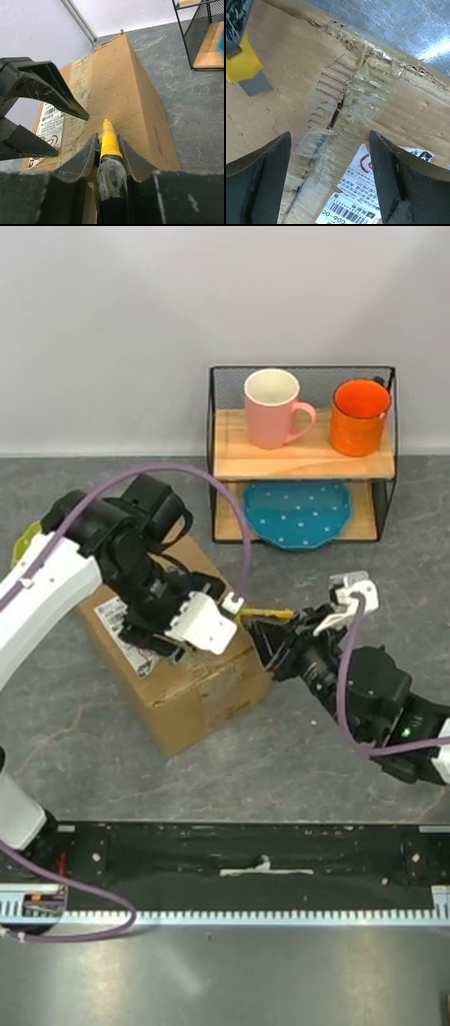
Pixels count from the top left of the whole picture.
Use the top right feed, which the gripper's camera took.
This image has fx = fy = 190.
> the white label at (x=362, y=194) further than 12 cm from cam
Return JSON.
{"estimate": true}
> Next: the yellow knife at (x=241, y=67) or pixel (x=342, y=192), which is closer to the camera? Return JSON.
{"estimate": "yellow knife at (x=241, y=67)"}
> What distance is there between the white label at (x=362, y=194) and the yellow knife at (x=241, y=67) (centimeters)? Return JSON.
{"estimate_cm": 14.0}
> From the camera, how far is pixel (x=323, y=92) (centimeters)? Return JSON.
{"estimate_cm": 13.5}
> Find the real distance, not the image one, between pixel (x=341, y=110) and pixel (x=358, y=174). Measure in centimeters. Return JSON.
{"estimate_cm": 6.0}
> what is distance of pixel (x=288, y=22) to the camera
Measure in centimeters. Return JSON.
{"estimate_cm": 11.8}
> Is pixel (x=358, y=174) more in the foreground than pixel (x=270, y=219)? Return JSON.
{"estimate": false}
